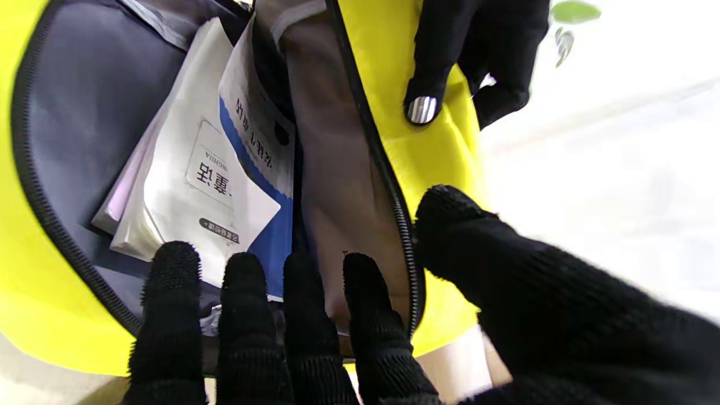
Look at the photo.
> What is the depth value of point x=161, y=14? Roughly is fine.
Approximately 26 cm.
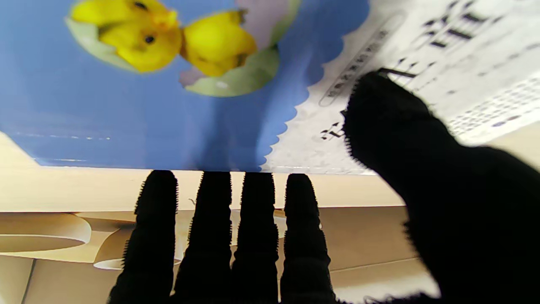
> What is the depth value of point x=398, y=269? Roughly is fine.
Approximately 37 cm.
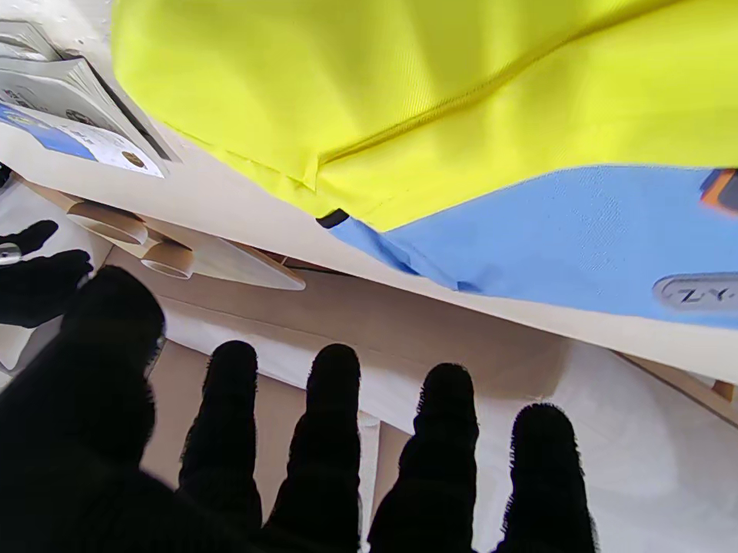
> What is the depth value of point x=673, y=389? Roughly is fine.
Approximately 51 cm.
